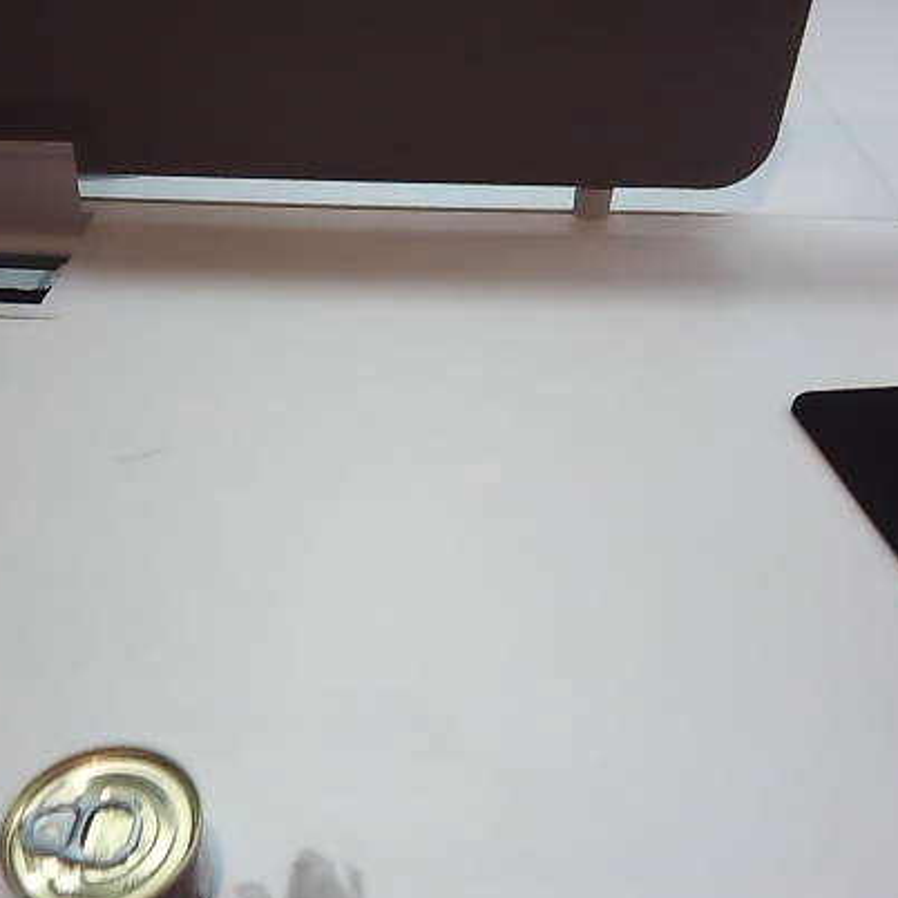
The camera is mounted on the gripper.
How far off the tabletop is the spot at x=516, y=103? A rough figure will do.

73 mm

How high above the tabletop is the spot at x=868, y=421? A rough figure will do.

0 mm

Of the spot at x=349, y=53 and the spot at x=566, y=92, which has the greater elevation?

the spot at x=349, y=53

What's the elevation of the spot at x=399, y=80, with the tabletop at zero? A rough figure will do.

85 mm

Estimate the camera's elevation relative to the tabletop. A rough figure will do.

278 mm

